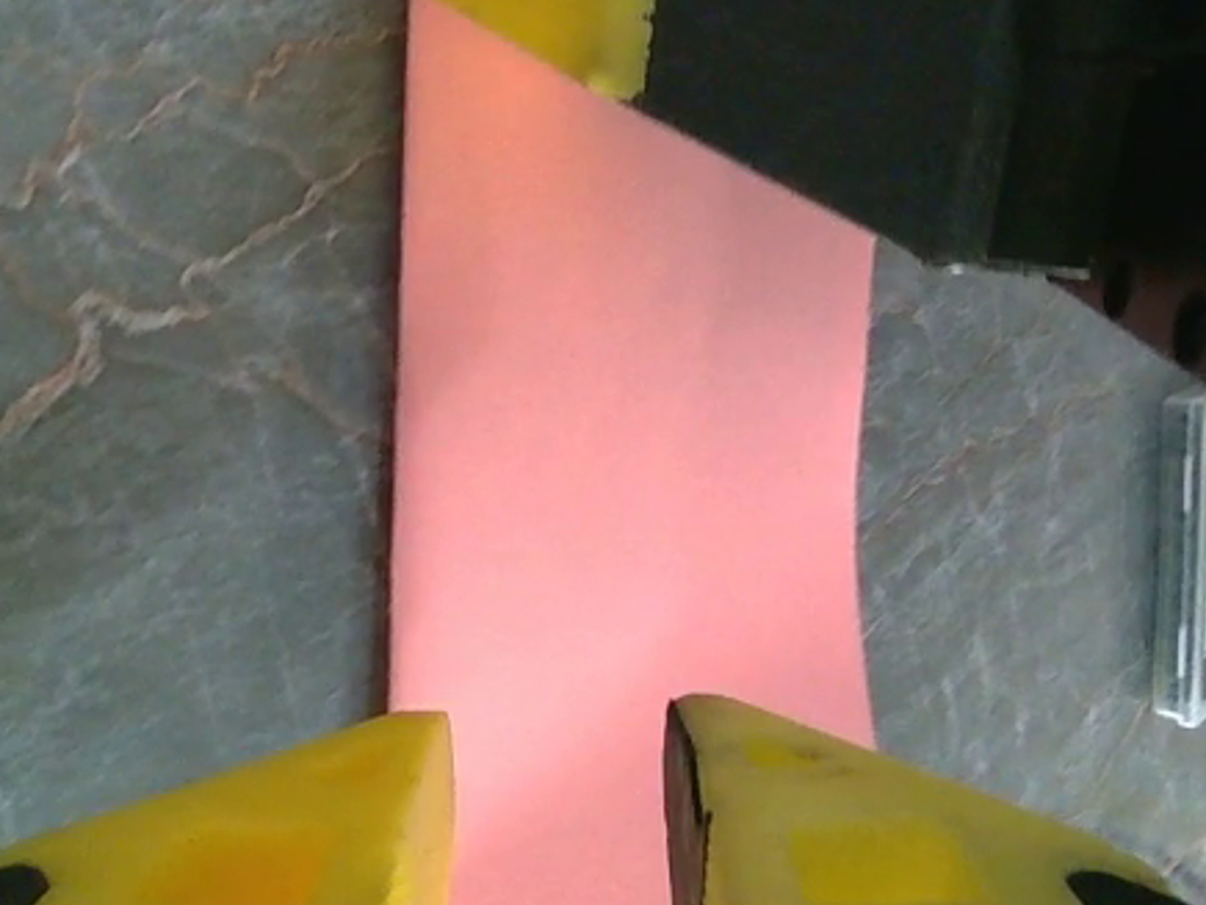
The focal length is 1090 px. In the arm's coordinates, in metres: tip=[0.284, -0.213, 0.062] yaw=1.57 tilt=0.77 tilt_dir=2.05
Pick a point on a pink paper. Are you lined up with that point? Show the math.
Pink paper: pixel (634, 322)
Where the gripper would land, going straight down: (290, 604)
Offset right in the picture ≈ 0.057 m
Offset up in the picture ≈ 0.030 m
Picture right, in the arm's axes = (cos(yaw), sin(yaw)) = (cos(1.57), sin(1.57)) = (0.001, 1.000)
Picture up, in the arm's axes = (-sin(yaw), cos(yaw)) = (-1.000, 0.001)
Move = offset right · picture right + offset up · picture up = 0.057 · (0.001, 1.000) + 0.030 · (-1.000, 0.001) = (-0.030, 0.057) m
Goal = tip + move = (0.284, -0.213) + (-0.030, 0.057) = (0.254, -0.156) m
Distance to move = √((-0.030)² + 0.057²) = 0.064 m
Lined up (within 0.02 m)? 0.064 ≥ 0.02, so no
